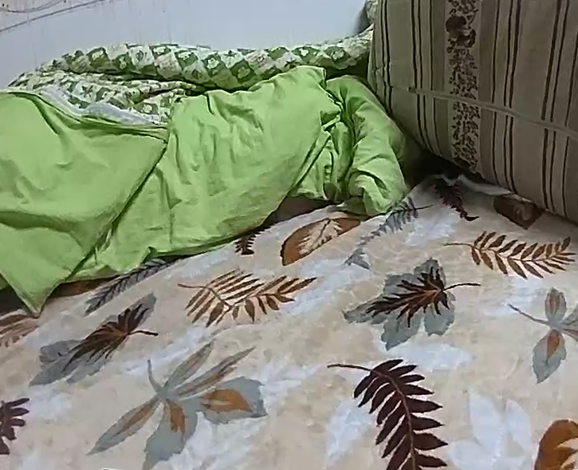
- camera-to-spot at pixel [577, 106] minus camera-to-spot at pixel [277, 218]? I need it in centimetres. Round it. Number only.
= -31
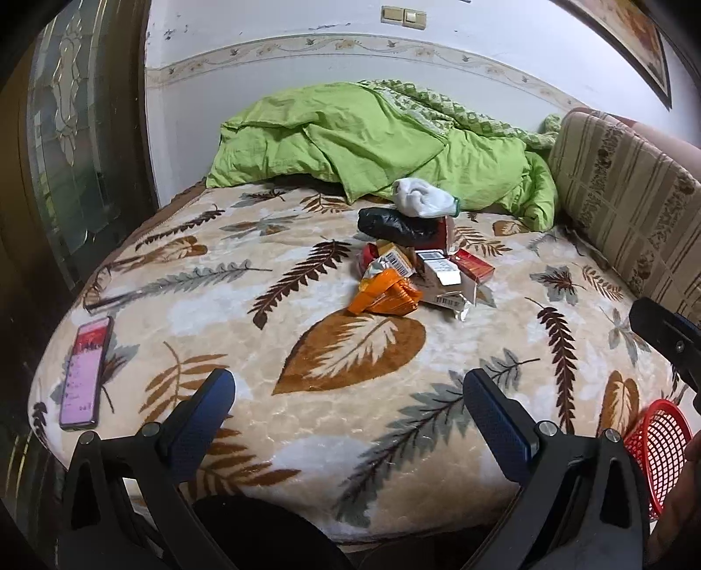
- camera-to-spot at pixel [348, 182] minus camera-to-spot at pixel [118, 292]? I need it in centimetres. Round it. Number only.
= 29
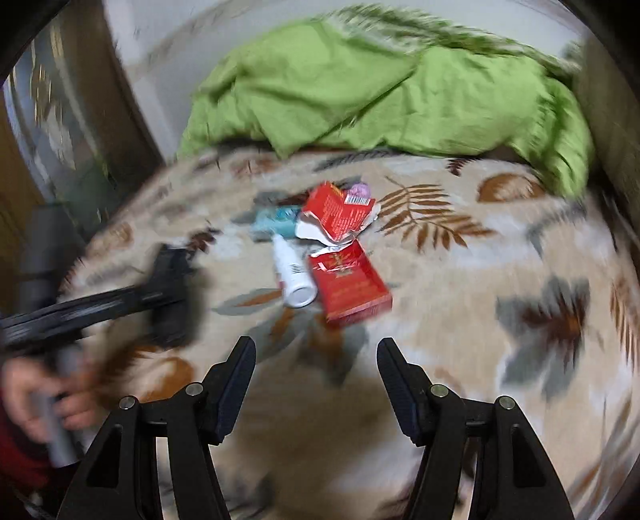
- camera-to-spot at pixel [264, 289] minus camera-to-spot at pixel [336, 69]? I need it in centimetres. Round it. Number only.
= -10
